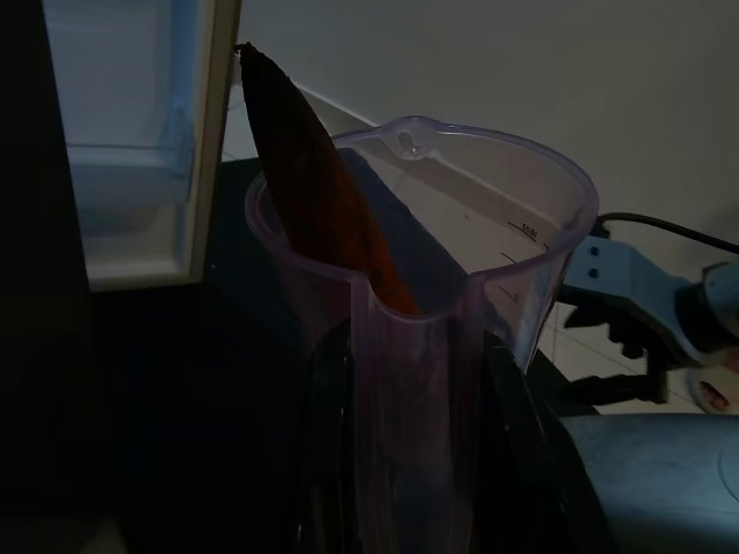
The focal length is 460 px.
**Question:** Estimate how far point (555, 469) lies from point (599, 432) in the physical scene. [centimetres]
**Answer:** ~27.1 cm

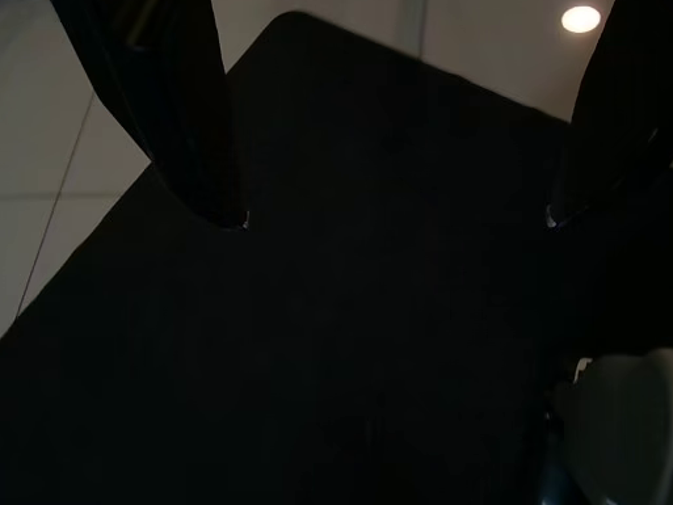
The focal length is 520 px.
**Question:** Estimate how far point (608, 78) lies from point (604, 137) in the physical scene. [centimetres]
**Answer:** ~1.0 cm

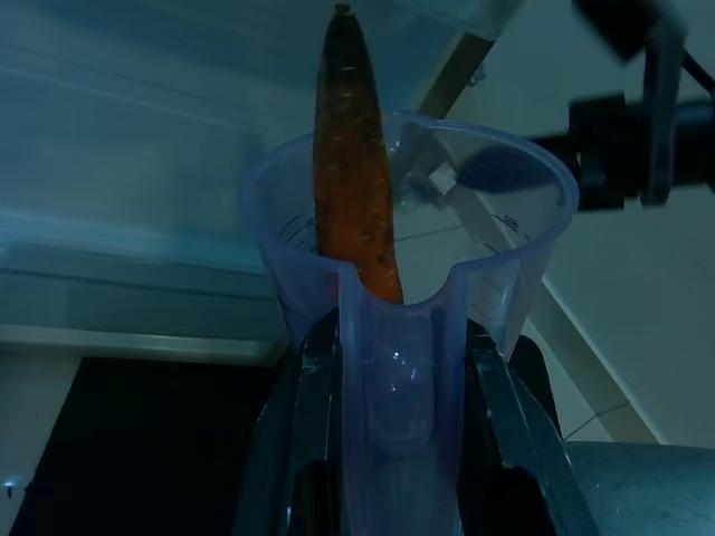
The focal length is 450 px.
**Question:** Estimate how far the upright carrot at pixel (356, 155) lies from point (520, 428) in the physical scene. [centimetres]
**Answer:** ~7.5 cm

